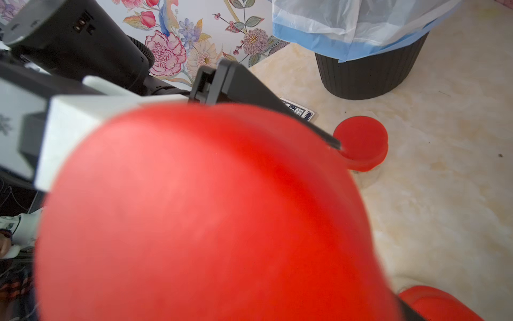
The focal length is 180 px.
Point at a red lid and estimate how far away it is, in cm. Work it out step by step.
Position in the image: (360, 133)
Edge pixels: (354, 117), (373, 168)
Size in pixels = sqrt((373 - 354)^2 + (168 - 117)^2) = 54 px
True size ≈ 7.0 cm
Depth = focal length * true size / size in pixels = 180 * 7.0 / 54 = 23.3 cm
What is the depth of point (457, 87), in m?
0.33
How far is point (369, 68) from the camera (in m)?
0.32
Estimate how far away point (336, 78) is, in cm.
37.6
